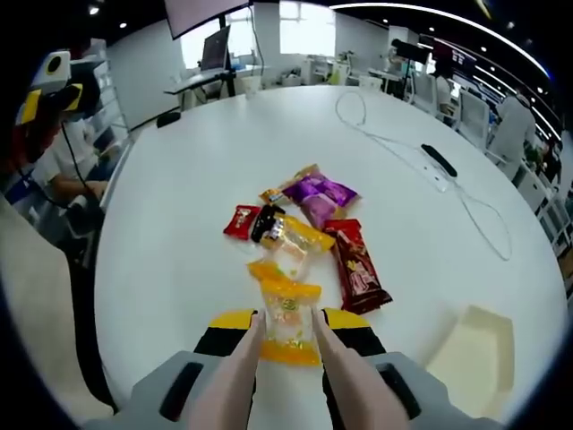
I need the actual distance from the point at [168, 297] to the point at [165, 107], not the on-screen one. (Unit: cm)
479.5
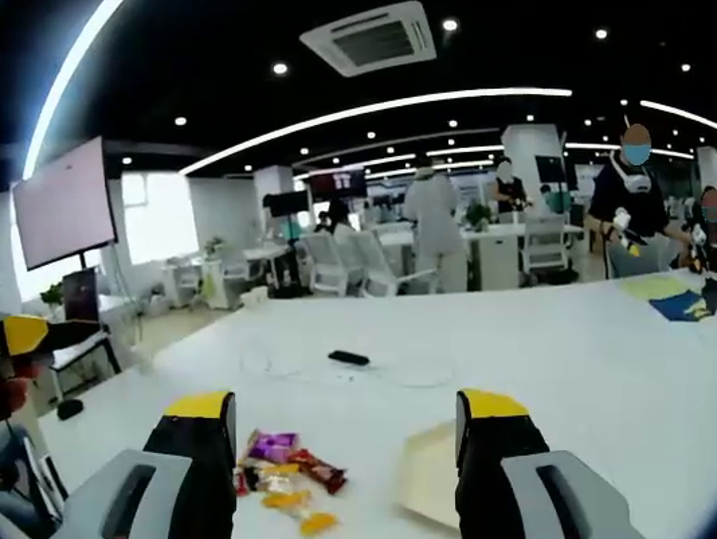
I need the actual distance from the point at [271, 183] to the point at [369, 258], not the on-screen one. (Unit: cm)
442.5
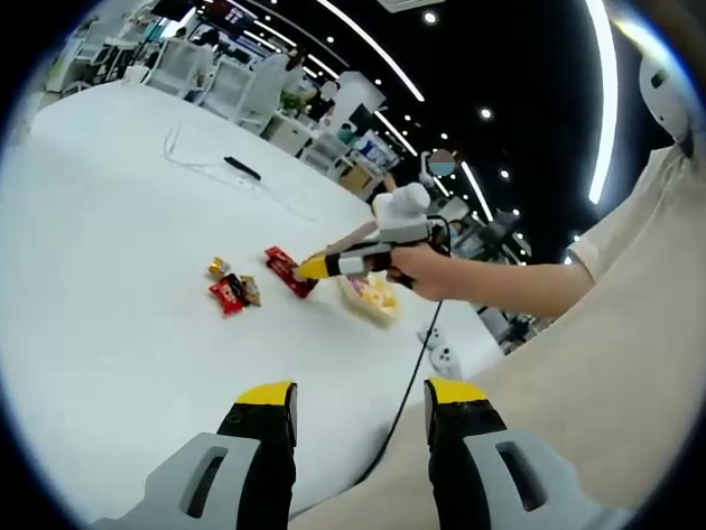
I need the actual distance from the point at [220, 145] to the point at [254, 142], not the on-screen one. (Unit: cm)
26.9
